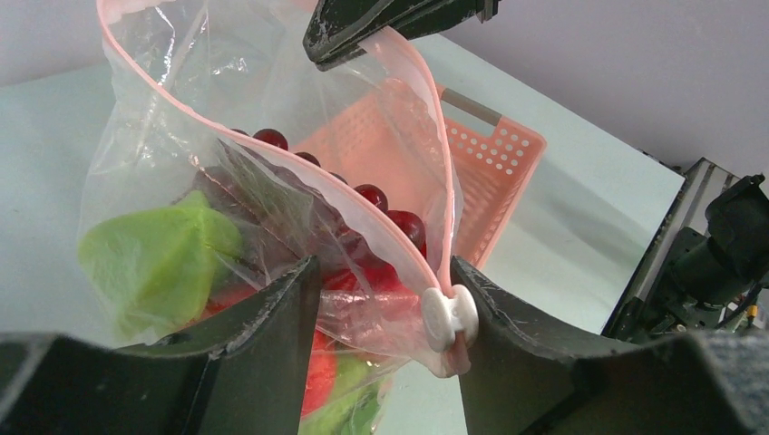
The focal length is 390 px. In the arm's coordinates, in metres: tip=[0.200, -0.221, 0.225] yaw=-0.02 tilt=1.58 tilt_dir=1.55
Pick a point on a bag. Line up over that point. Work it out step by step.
Bag: at (217, 221)
Where the gripper would land: (340, 418)
Error right in the image ≈ -0.066 m
Error up in the image ≈ 0.018 m
Image right, in the arm's axes = (cos(yaw), sin(yaw)) = (cos(-0.02), sin(-0.02)) = (1.000, -0.020)
Image up, in the arm's axes = (-sin(yaw), cos(yaw)) = (0.020, 1.000)
Move = error right × image right + error up × image up = -0.066 × (1.000, -0.020) + 0.018 × (0.020, 1.000) = (-0.066, 0.019) m
Goal = tip + move = (0.200, -0.221) + (-0.066, 0.019) = (0.134, -0.202) m
Distance to move = √((-0.066)² + 0.019²) = 0.069 m
Lined up already (within 0.02 m)? 0.069 ≥ 0.02, so no
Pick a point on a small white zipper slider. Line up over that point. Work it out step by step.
Small white zipper slider: at (450, 314)
Where the gripper would land: (340, 418)
Error right in the image ≈ 0.012 m
Error up in the image ≈ -0.036 m, ignoring height (the point only appears above the landing spot because of the viewpoint)
Image right, in the arm's axes = (cos(yaw), sin(yaw)) = (cos(-0.02), sin(-0.02)) = (1.000, -0.020)
Image up, in the arm's axes = (-sin(yaw), cos(yaw)) = (0.020, 1.000)
Move = error right × image right + error up × image up = 0.012 × (1.000, -0.020) + (-0.036) × (0.020, 1.000) = (0.011, -0.036) m
Goal = tip + move = (0.200, -0.221) + (0.011, -0.036) = (0.211, -0.257) m
Distance to move = √(0.011² + (-0.036)²) = 0.038 m
Lined up already (within 0.02 m)? 0.038 ≥ 0.02, so no
